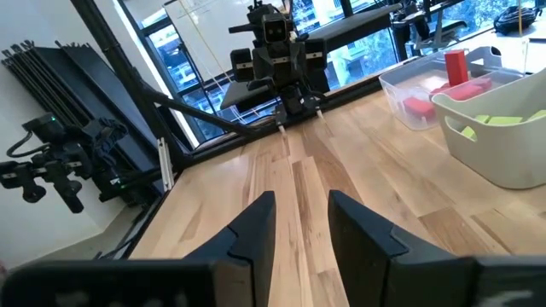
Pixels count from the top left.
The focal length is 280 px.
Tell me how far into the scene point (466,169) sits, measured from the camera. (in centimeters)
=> I'd say 34.4 centimeters.
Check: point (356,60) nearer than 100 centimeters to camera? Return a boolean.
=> False
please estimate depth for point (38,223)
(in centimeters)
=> Somewhere near 280.6 centimeters.
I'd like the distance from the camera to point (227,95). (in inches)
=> It's about 49.5 inches away.
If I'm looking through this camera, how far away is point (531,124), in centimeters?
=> Close to 24.3 centimeters.
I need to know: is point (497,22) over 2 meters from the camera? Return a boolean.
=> True
